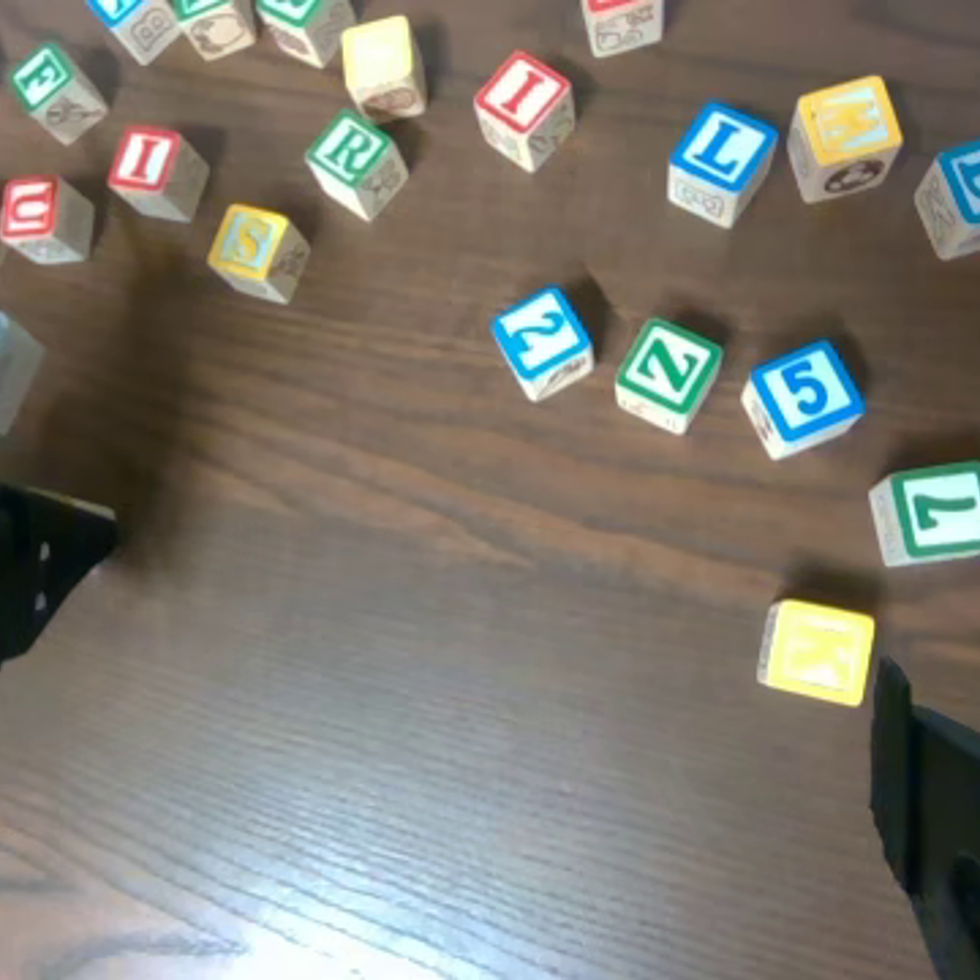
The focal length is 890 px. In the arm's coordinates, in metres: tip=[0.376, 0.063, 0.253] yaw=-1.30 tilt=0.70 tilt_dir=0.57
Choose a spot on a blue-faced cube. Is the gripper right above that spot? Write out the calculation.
Blue-faced cube: at (804, 404)
Going straight down, the gripper lands at: (567, 727)
Offset right in the picture ~ 0.090 m
Offset up in the picture ~ 0.112 m
Picture right, in the arm's axes = (cos(yaw), sin(yaw)) = (cos(-1.30), sin(-1.30)) = (0.267, -0.964)
Picture up, in the arm's axes = (-sin(yaw), cos(yaw)) = (0.964, 0.267)
Move = offset right * picture right + offset up * picture up = 0.090 * (0.267, -0.964) + 0.112 * (0.964, 0.267) = (0.132, -0.057) m
Goal = tip + move = (0.376, 0.063) + (0.132, -0.057) = (0.508, 0.006) m
Distance to move = sqrt(0.132**2 + (-0.057)**2) = 0.144 m
Lined up (within 0.02 m)? 0.144 >= 0.02, so no
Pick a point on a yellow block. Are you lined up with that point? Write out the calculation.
Yellow block: at (818, 654)
Going straight down, the gripper lands at: (567, 727)
Offset right in the picture ~ 0.087 m
Offset up in the picture ~ 0.026 m
Picture right, in the arm's axes = (cos(yaw), sin(yaw)) = (cos(-1.30), sin(-1.30)) = (0.267, -0.964)
Picture up, in the arm's axes = (-sin(yaw), cos(yaw)) = (0.964, 0.267)
Move = offset right * picture right + offset up * picture up = 0.087 * (0.267, -0.964) + 0.026 * (0.964, 0.267) = (0.048, -0.077) m
Goal = tip + move = (0.376, 0.063) + (0.048, -0.077) = (0.424, -0.014) m
Distance to move = sqrt(0.048**2 + (-0.077)**2) = 0.091 m
Lined up (within 0.02 m)? 0.091 >= 0.02, so no
